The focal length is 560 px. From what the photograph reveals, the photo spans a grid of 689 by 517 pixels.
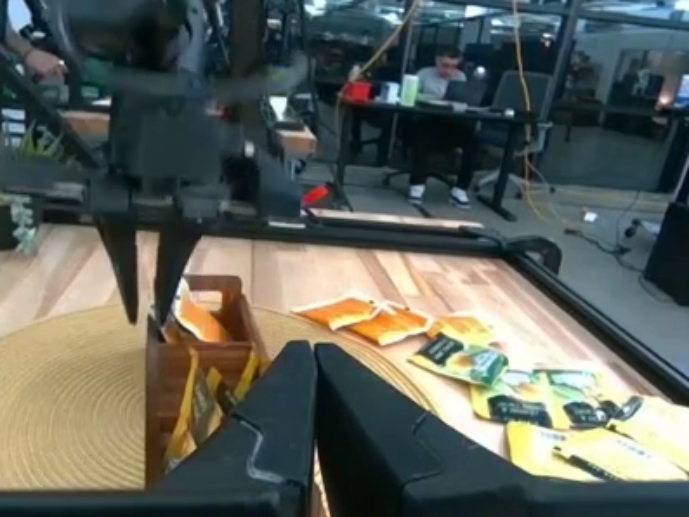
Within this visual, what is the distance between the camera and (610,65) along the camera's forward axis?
4.642 meters

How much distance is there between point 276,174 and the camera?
357 mm

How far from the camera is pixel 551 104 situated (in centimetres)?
473.0

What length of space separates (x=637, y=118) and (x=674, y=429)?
16.303ft

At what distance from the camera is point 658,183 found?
16.389ft

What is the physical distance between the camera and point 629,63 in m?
4.642

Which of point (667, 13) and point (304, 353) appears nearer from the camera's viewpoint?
point (304, 353)

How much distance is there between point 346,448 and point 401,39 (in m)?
4.428

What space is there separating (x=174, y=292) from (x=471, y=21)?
14.800 ft

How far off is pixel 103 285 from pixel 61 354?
144 millimetres

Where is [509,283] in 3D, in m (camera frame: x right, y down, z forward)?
(0.199, 0.032, 0.725)

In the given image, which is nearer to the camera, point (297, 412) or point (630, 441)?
point (297, 412)

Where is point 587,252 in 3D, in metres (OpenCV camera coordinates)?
(1.578, -0.036, 3.952)

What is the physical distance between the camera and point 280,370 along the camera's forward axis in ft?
0.292

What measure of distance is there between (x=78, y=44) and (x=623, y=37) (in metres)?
5.106

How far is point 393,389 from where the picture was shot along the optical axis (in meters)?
0.084

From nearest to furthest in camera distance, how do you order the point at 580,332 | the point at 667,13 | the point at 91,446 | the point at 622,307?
the point at 91,446 → the point at 580,332 → the point at 622,307 → the point at 667,13

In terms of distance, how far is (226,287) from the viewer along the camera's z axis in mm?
422

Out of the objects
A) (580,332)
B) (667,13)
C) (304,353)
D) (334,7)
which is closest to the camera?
(304,353)

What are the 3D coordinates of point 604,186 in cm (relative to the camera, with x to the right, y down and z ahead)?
(212.0, -58.9, 498.4)

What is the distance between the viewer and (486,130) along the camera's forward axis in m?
4.308

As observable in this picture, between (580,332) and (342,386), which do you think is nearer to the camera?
(342,386)

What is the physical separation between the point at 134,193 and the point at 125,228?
0.071 ft
